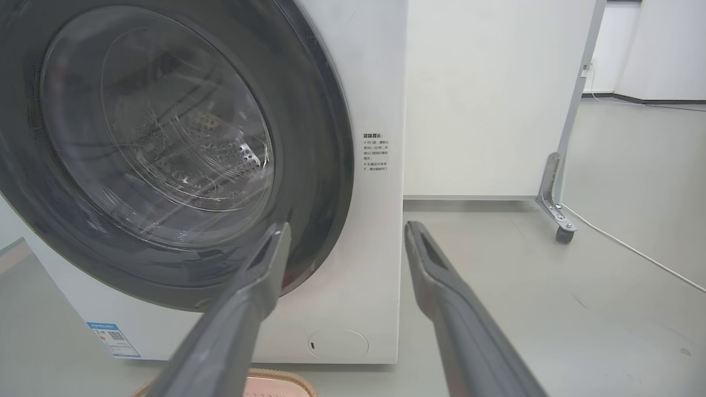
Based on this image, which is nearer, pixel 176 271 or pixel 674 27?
pixel 176 271

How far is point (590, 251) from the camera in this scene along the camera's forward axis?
841 millimetres

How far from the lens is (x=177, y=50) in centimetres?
34.4

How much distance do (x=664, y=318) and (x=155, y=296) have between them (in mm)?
1056

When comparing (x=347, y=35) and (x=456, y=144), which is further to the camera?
(x=456, y=144)

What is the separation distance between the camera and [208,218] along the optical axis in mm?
452

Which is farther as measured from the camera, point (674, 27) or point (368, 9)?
point (674, 27)

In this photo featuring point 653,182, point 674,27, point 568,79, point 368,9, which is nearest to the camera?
point 368,9

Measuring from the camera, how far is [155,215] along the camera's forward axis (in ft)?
1.496

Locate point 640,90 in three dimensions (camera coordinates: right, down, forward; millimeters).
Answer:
(2502, -949, 2426)

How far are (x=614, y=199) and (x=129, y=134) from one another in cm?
150.4

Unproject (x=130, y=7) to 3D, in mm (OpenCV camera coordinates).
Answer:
(-226, -194, 301)

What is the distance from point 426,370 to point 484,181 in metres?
0.682

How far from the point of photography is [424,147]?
0.986 metres

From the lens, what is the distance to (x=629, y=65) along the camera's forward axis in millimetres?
2486

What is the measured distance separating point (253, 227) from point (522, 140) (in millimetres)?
893

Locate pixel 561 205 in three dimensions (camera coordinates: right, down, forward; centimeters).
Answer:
(78.4, 2.6, 105.8)

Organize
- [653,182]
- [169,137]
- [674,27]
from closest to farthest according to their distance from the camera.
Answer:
[169,137], [653,182], [674,27]

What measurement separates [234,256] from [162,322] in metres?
0.246

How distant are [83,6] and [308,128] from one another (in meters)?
0.260

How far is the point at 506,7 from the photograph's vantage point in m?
0.791

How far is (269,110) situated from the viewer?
0.335 meters

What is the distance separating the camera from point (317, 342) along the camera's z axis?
1.713 ft
